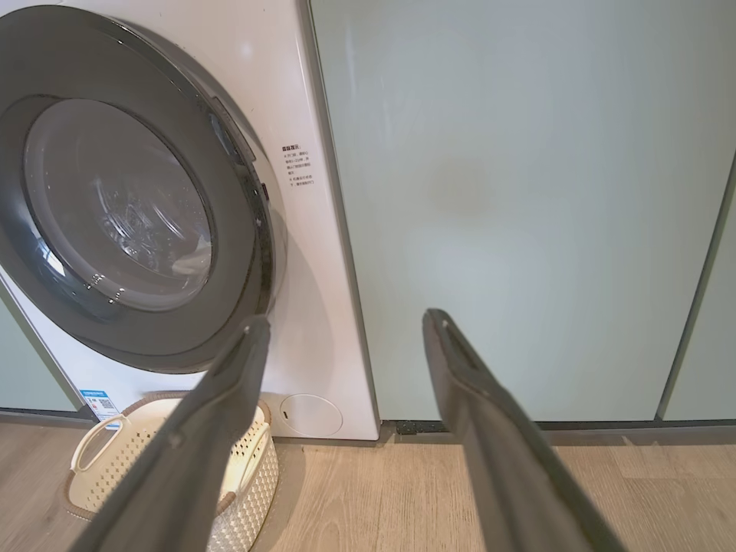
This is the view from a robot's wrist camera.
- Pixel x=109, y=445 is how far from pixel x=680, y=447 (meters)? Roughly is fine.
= 0.94
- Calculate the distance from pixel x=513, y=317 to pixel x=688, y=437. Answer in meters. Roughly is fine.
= 0.40
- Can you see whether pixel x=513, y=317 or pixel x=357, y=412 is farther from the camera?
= pixel x=357, y=412
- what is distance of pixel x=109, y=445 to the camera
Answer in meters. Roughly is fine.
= 0.59
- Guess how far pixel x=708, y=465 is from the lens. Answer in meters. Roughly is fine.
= 0.58
